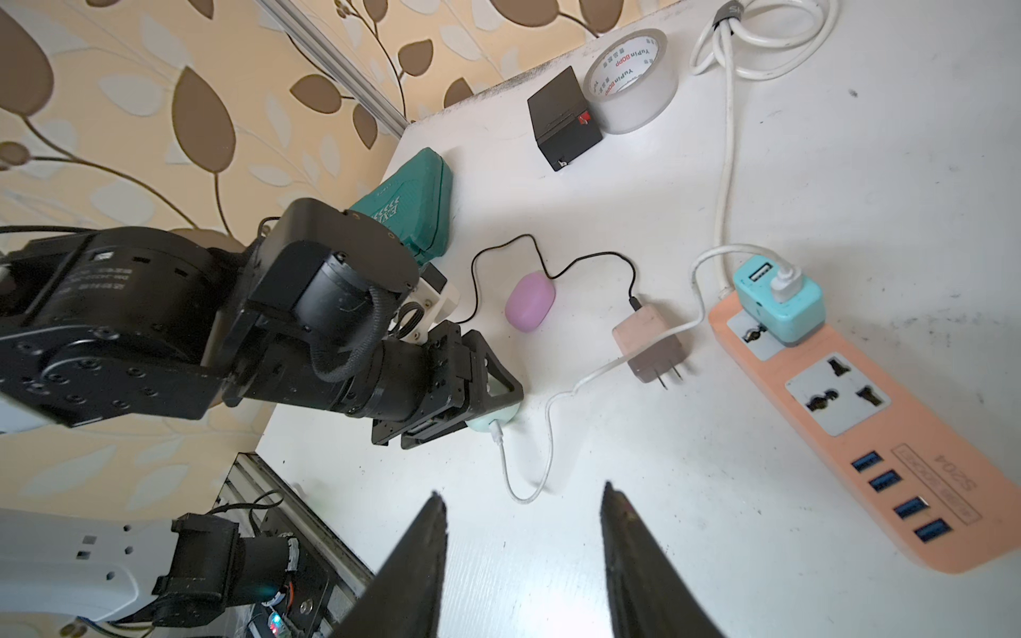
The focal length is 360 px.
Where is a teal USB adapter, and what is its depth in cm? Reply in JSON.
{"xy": [779, 301], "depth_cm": 19.1}
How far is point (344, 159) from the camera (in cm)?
79.5
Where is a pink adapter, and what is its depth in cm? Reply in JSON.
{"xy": [639, 329], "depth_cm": 28.4}
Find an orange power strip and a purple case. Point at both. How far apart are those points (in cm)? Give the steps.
Orange power strip: pixel (934, 437), depth ≈ 17.2 cm
Purple case: pixel (529, 301), depth ≈ 37.0 cm
Offset across the image ≈ 20.1 cm
Depth offset = 37.0 − 17.2 = 19.8 cm
Distance = √(offset across the image² + depth offset²) = √(20.1² + 19.8²) = 28.2 cm
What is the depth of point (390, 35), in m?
0.67
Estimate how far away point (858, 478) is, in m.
0.18
